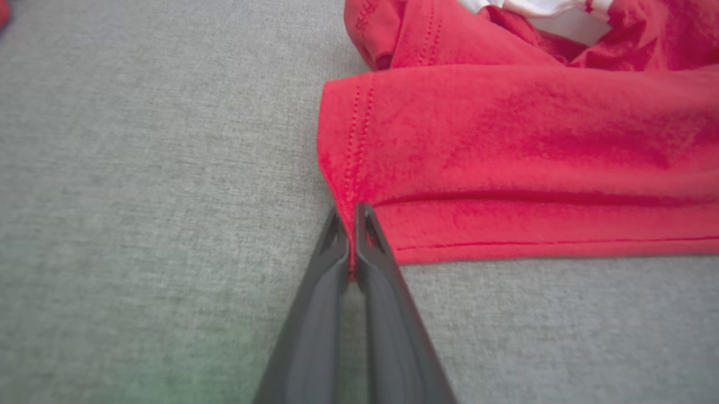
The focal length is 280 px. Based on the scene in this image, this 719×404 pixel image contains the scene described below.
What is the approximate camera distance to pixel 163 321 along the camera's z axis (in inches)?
3.07

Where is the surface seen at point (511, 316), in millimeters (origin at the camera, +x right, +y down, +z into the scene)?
(51, 41, 91)

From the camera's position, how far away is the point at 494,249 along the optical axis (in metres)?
0.10

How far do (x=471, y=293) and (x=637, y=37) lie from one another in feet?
0.53

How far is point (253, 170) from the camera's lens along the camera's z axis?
0.341ft

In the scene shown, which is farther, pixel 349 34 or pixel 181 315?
pixel 349 34

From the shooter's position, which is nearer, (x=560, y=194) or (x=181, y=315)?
(x=181, y=315)

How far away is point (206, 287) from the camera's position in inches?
3.29

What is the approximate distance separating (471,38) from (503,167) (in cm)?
5.8

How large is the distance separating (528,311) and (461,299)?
0.95 inches

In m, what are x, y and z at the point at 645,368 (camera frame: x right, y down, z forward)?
(0.099, 0.060, 0.088)

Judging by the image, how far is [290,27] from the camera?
0.508 feet

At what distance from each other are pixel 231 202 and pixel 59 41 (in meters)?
0.14

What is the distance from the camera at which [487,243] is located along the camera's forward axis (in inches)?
3.94

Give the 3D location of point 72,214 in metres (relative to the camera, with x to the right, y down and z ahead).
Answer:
(-0.096, 0.007, 0.088)

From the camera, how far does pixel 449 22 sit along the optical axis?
0.11 metres

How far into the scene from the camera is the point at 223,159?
4.13 inches

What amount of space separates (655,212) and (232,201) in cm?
17.3

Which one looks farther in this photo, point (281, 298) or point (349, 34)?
point (349, 34)

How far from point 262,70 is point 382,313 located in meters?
0.12

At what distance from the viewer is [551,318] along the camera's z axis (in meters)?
0.09
